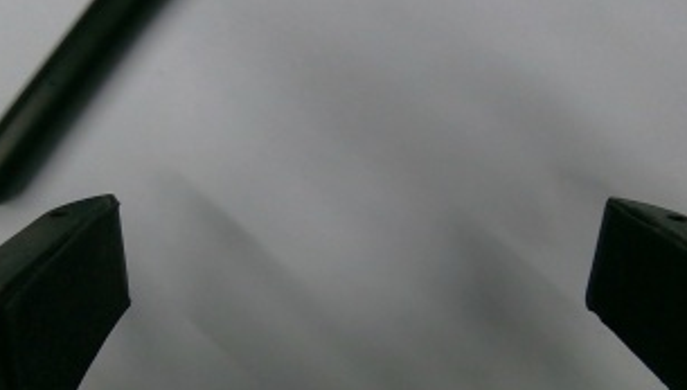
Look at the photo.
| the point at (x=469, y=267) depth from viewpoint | 4.7 inches. |
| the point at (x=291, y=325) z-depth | 4.5 inches. |
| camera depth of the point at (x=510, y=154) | 4.8 inches. |
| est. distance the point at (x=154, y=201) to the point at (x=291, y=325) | 1.7 inches. |
